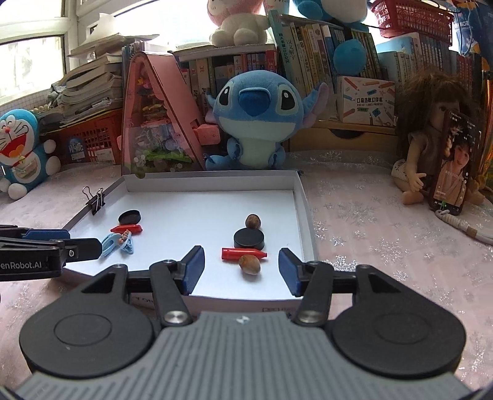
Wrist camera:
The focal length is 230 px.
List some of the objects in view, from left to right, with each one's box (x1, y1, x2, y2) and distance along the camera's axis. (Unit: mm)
1. red plastic basket: [42, 109, 122, 165]; 496 mm
2. white tray: [62, 171, 318, 315]; 319 mm
3. black binder clip: [82, 186, 105, 215]; 300 mm
4. light blue clip: [100, 232, 133, 258]; 243 mm
5. red marker cap: [110, 224, 143, 234]; 271 mm
6. black round cap: [118, 210, 141, 225]; 298 mm
7. pink toy house: [121, 52, 220, 175]; 386 mm
8. blue Stitch plush toy: [206, 70, 329, 170]; 322 mm
9. red marker cap: [222, 248, 267, 261]; 227 mm
10. black round cap: [234, 228, 265, 250]; 249 mm
11. brown nut: [238, 254, 261, 275]; 210 mm
12. brown nut: [245, 214, 261, 229]; 265 mm
13. brown-haired doll: [392, 71, 484, 205]; 271 mm

